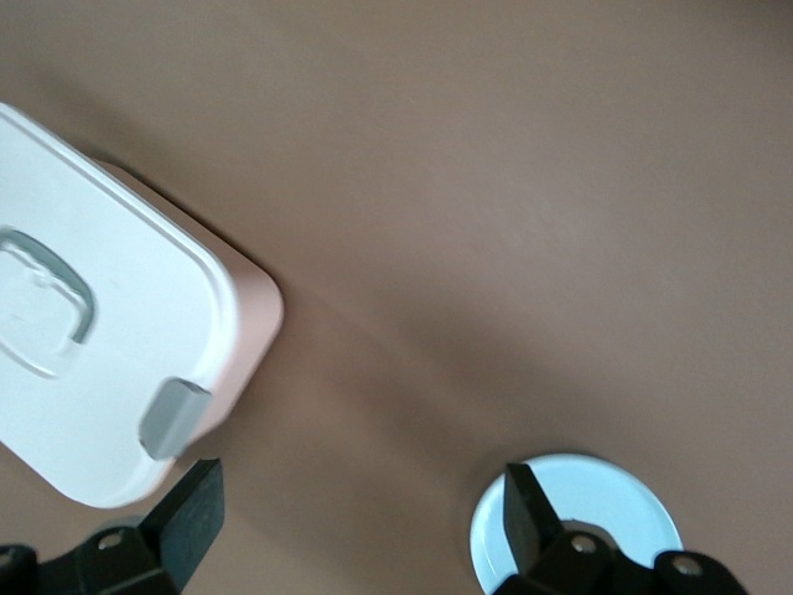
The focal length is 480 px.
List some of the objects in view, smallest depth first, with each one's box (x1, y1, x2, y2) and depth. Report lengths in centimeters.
white plastic lunch box: [0, 104, 283, 508]; 36.2 cm
light blue round lid: [470, 454, 683, 594]; 44.6 cm

